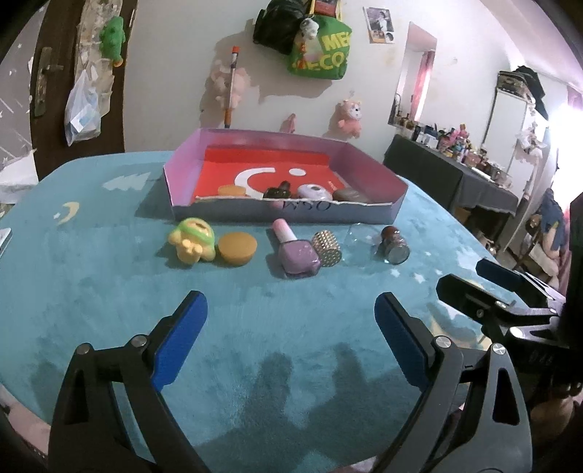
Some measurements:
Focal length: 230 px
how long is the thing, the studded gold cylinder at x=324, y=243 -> 3.8 cm
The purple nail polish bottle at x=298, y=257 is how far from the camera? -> 20.6 cm
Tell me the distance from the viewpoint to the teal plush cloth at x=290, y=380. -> 12.8 cm
